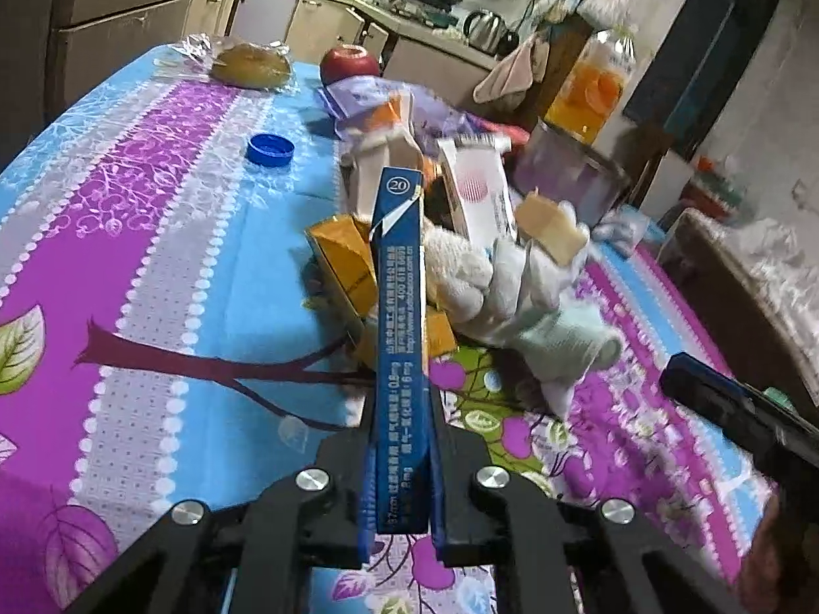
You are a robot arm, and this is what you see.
The segment joining the flattened blue carton @ (398, 344) and the table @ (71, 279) has a length of eighteen centimetres.
Between the table and the flattened blue carton, the greater distance from the camera belongs to the table.
